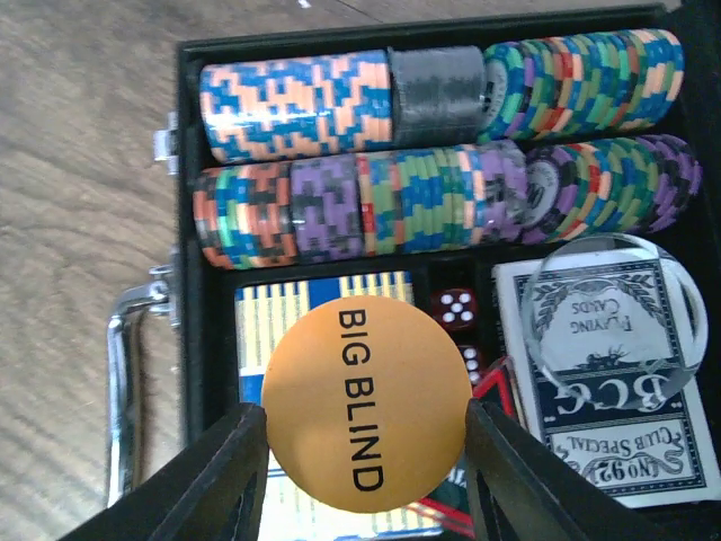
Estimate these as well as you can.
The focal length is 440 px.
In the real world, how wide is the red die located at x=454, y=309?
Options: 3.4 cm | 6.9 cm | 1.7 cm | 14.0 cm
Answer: 1.7 cm
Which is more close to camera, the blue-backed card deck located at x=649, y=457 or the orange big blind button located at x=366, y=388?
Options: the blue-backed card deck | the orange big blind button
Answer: the orange big blind button
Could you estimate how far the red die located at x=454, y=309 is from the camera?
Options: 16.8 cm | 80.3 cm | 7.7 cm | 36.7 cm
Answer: 16.8 cm
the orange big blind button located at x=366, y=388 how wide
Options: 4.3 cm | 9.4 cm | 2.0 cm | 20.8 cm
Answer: 4.3 cm
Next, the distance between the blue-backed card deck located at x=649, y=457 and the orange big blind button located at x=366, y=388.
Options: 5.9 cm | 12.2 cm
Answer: 12.2 cm
